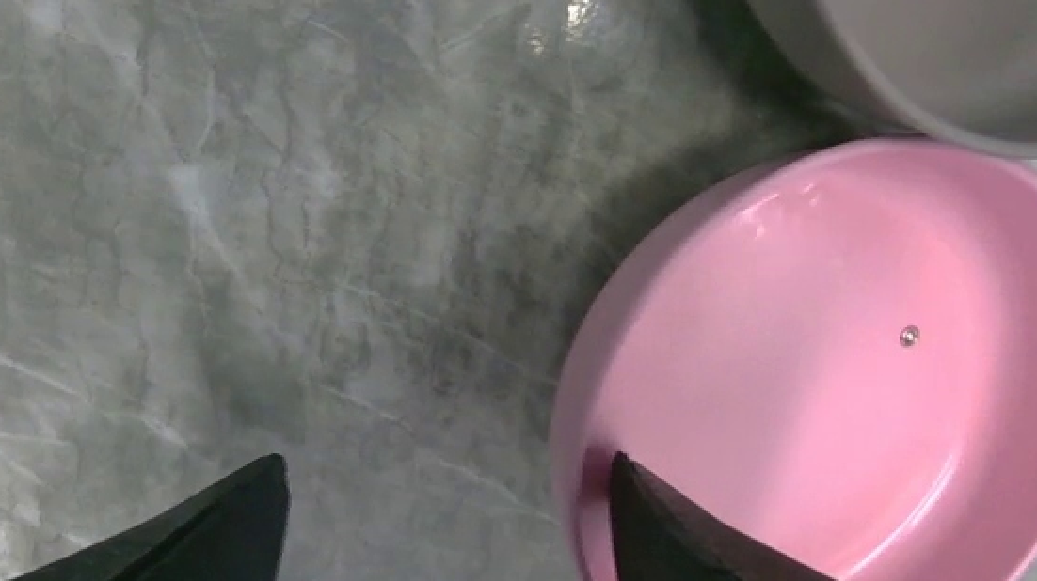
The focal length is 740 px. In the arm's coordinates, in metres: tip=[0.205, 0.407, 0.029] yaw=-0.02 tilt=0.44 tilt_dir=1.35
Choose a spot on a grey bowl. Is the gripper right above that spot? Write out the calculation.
Grey bowl: pixel (926, 32)
Spot straight below the gripper: (439, 438)
Gap right in the image ~ 0.088 m
Gap up in the image ~ 0.082 m
Image right, in the arm's axes = (cos(yaw), sin(yaw)) = (cos(-0.02), sin(-0.02)) = (1.000, -0.020)
Image up, in the arm's axes = (-sin(yaw), cos(yaw)) = (0.020, 1.000)
Move = gap right * image right + gap up * image up = 0.088 * (1.000, -0.020) + 0.082 * (0.020, 1.000) = (0.090, 0.080) m
New position = tip + move = (0.205, 0.407) + (0.090, 0.080) = (0.295, 0.487) m
Distance to move = sqrt(0.090**2 + 0.080**2) = 0.120 m
Lined up (within 0.02 m)? 0.120 >= 0.02, so no
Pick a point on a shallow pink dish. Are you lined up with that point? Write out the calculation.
Shallow pink dish: pixel (832, 369)
Spot straight below the gripper: (439, 438)
Gap right in the image ~ 0.083 m
Gap up in the image ~ 0.018 m
Image right, in the arm's axes = (cos(yaw), sin(yaw)) = (cos(-0.02), sin(-0.02)) = (1.000, -0.020)
Image up, in the arm's axes = (-sin(yaw), cos(yaw)) = (0.020, 1.000)
Move = gap right * image right + gap up * image up = 0.083 * (1.000, -0.020) + 0.018 * (0.020, 1.000) = (0.083, 0.016) m
New position = tip + move = (0.205, 0.407) + (0.083, 0.016) = (0.288, 0.423) m
Distance to move = sqrt(0.083**2 + 0.016**2) = 0.085 m
Lined up (within 0.02 m)? 0.085 >= 0.02, so no
